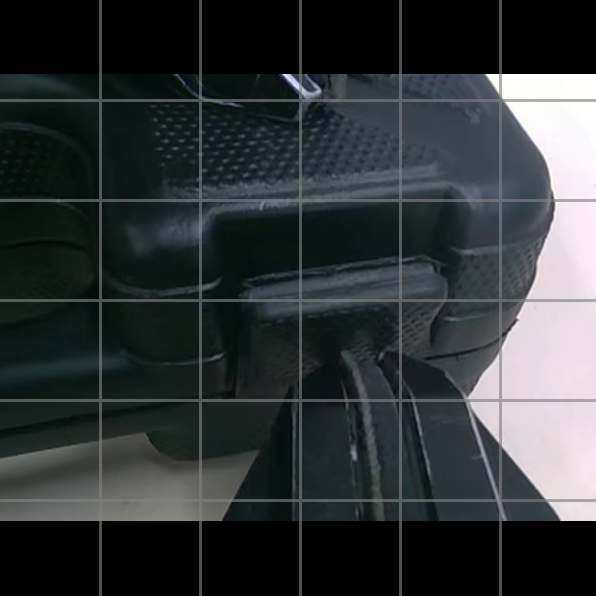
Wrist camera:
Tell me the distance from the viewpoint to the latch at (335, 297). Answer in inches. 3.3
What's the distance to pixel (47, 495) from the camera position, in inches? 4.3
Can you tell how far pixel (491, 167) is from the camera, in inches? 3.5
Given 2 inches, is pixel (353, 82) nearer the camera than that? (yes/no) no
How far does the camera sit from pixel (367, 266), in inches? 3.5
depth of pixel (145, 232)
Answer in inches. 3.1
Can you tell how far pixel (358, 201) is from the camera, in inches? 3.2
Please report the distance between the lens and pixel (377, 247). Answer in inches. 3.4
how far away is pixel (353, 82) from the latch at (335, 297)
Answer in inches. 1.4
